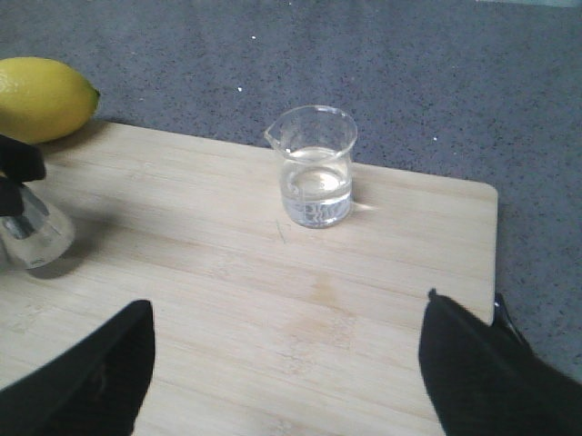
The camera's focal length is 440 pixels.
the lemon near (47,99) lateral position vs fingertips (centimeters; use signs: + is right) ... -17.2
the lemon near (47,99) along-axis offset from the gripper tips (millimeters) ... 228
